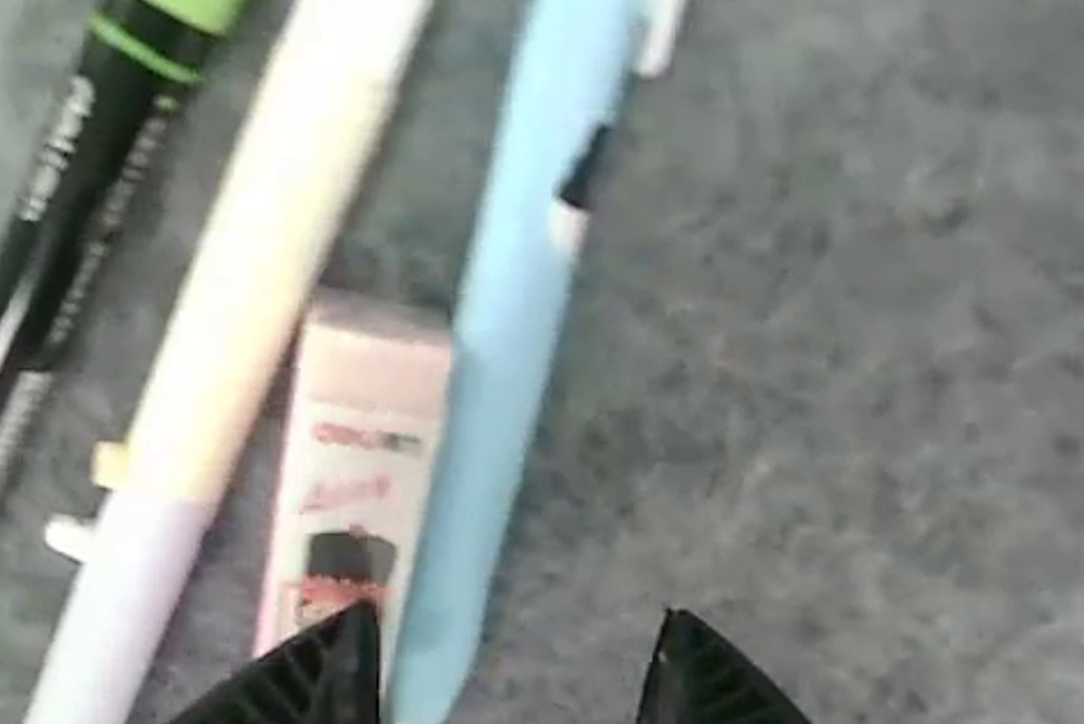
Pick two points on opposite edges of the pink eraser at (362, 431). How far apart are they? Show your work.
Physical size ≈ 3.6 cm
Opposite edges: (337, 610), (381, 302)
Apparent size = sqrt((381 - 337)^2 + (610 - 302)^2) = 311 px
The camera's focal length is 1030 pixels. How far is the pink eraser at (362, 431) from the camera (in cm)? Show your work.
Depth = focal length * physical size / apparent size = 1030 * 3.6 / 311 = 11.9 cm
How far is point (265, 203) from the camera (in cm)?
10.6
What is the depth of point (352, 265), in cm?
11.9
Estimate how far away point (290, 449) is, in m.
0.11
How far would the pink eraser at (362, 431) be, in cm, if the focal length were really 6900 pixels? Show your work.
Depth = focal length * physical size / apparent size = 6900 * 3.6 / 311 = 79.9 cm
